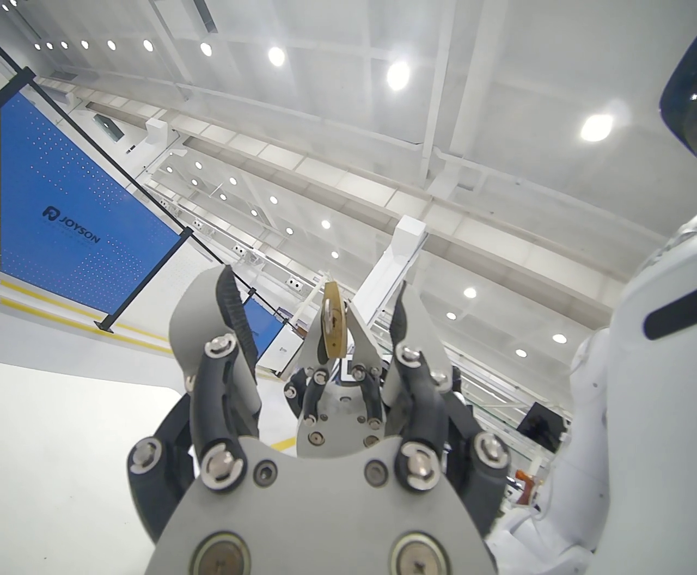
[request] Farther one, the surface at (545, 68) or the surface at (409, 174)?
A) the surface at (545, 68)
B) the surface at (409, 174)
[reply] B) the surface at (409, 174)
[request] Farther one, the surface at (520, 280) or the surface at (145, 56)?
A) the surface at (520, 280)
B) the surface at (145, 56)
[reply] B) the surface at (145, 56)
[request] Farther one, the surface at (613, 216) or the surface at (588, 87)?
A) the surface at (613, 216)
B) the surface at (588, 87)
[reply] A) the surface at (613, 216)
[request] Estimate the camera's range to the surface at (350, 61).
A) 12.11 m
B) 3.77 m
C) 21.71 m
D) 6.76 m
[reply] B) 3.77 m
